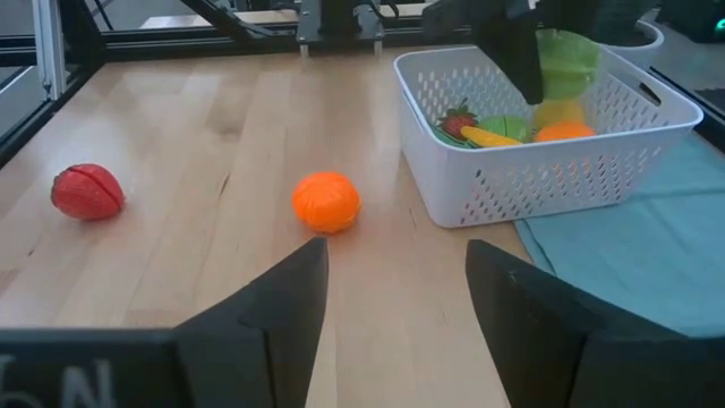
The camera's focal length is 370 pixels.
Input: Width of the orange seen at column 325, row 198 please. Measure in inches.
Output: 2.0 inches
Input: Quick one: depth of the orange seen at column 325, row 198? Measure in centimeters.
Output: 27.7 centimeters
